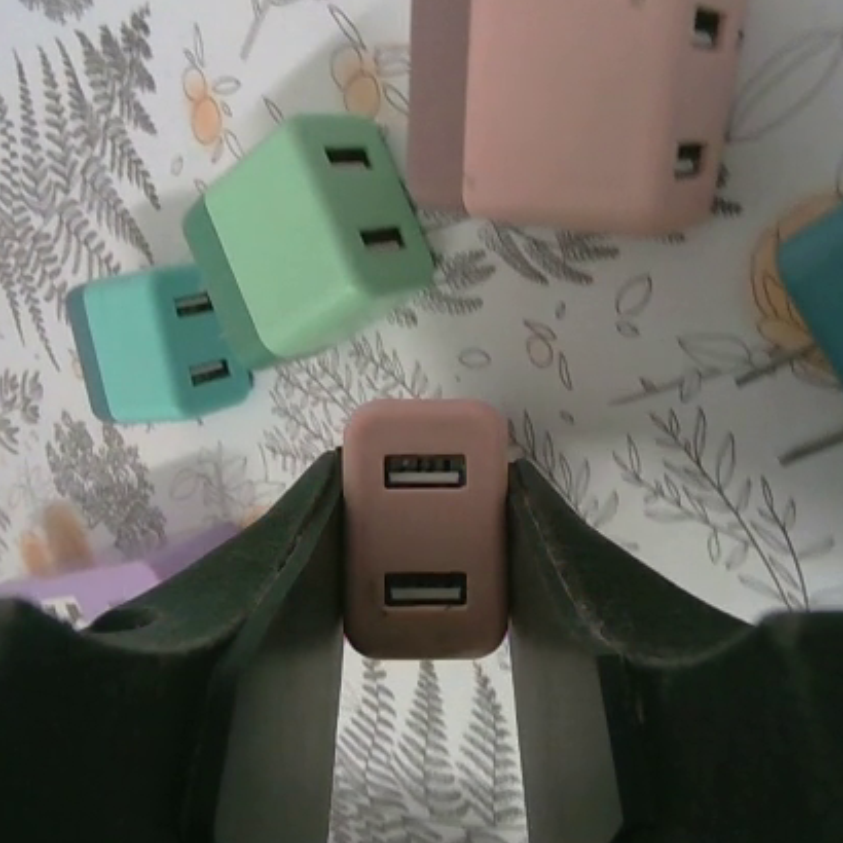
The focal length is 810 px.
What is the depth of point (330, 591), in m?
0.099
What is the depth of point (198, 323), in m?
0.210
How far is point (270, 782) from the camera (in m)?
0.073
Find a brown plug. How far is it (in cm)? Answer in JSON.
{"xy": [424, 535], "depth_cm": 12.6}
